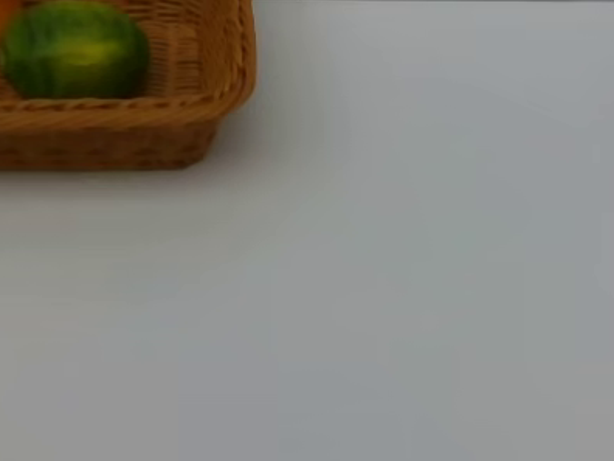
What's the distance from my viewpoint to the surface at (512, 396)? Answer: ~44.5 cm
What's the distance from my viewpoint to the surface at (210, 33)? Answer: ~60.2 cm
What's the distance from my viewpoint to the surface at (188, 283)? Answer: ~48.5 cm
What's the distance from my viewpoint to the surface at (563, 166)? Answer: ~56.4 cm
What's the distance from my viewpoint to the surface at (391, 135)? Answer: ~57.8 cm
